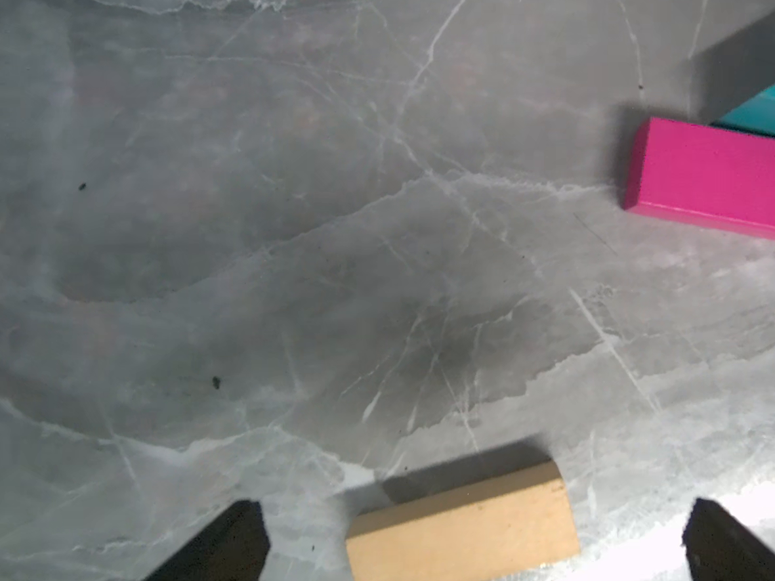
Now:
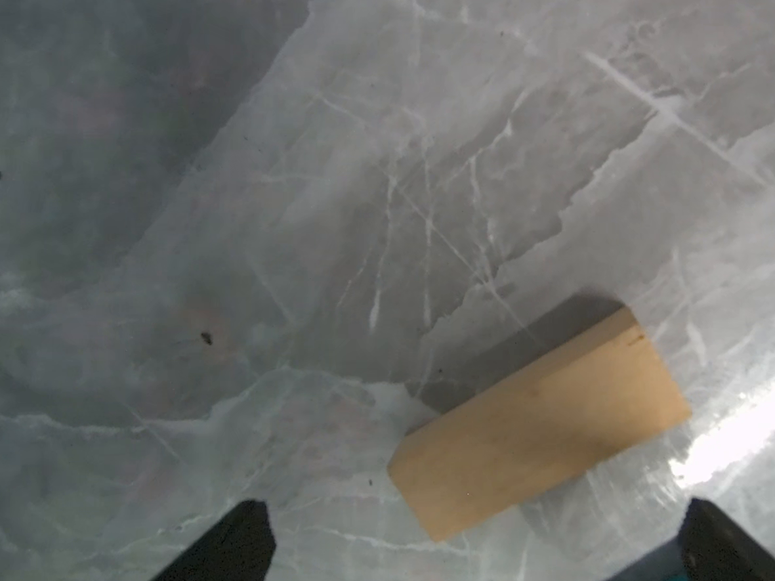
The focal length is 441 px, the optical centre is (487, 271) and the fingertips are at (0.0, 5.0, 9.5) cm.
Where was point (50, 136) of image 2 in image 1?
[150, 178]
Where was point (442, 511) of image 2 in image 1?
out of view
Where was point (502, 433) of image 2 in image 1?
[445, 532]
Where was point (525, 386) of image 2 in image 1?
[475, 501]
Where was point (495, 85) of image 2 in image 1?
[509, 285]
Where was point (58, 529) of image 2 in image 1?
out of view
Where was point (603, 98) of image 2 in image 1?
[573, 320]
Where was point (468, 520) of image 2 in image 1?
out of view
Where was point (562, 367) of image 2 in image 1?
[504, 494]
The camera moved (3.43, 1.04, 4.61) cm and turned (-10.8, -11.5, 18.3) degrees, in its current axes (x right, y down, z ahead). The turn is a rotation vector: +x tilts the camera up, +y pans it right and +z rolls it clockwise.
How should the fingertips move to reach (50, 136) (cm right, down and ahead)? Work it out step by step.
Same point in image 1: (150, 178)
Lens distortion: small
Without the rotation = (150, 178) rotated by (10.8, 11.5, -18.3) degrees = (241, 196)
Parallax in x = 241 - 50 = 191 px
Pixels from centre = 241 - 487 = -246 px
Depth = (focal length · move right - pixels from centre · move ahead) / parallax = (441 · 3.43 - (-246) · 4.61) / 191 = (1512.63 - (-1134.06)) / 191 = 2646.69 / 191 = 13.9 cm
Right of the camera ≈ -13.8 cm
Down from the camera ≈ -4.0 cm
Offset = (right, down, depth) - fingertips = (-13.8, -4.0, 13.9) - (0.0, 5.0, 9.5) = (-13.8, -9.0, 4.4) cm
Between the fingers? no
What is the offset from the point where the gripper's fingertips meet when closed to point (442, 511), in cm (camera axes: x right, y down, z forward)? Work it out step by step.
Same point in image 1: out of view, so can't triangulate
Estimated depth ≈ 11.8 cm
Right of the camera ≈ -1.2 cm
Down from the camera ≈ 6.0 cm
Offset = (right, down, depth) - fingertips = (-1.2, 6.0, 11.8) - (0.0, 5.0, 9.5) = (-1.2, 1.0, 2.3) cm
Between the fingers? no
